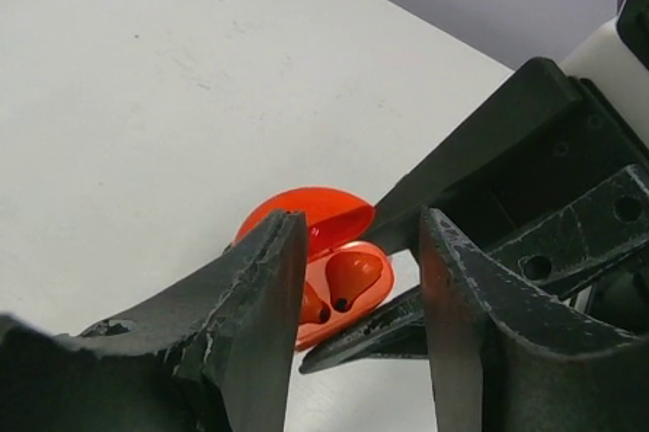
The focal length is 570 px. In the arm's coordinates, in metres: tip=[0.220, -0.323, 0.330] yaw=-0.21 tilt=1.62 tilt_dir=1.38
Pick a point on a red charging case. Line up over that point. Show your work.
Red charging case: pixel (349, 274)
Going straight down, the gripper lands at: (335, 276)
Offset right in the picture: about 0.005 m
Offset up in the picture: about 0.002 m
Picture right, in the arm's axes = (cos(yaw), sin(yaw)) = (cos(-0.21), sin(-0.21)) = (0.978, -0.208)
Picture up, in the arm's axes = (-sin(yaw), cos(yaw)) = (0.208, 0.978)
Move = offset right * picture right + offset up * picture up = 0.005 * (0.978, -0.208) + 0.002 * (0.208, 0.978) = (0.005, 0.001) m
Goal = tip + move = (0.220, -0.323) + (0.005, 0.001) = (0.225, -0.322) m
Length of the move = sqrt(0.005^2 + 0.001^2) = 0.005 m
Lined up before the move (within 0.02 m)? 0.005 < 0.02, so yes
